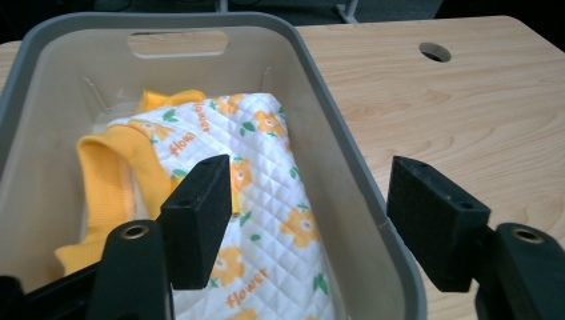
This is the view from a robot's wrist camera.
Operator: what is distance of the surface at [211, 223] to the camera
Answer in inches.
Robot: Around 3.1 in
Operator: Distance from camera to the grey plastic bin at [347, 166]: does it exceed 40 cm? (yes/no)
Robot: No
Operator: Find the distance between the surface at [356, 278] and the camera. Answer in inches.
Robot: Around 7.3 in
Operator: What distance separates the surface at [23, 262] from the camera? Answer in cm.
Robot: Around 15.1 cm
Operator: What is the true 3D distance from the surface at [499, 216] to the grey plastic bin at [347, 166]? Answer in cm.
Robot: Around 19.4 cm
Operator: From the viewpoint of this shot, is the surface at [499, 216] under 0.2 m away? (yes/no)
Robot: No
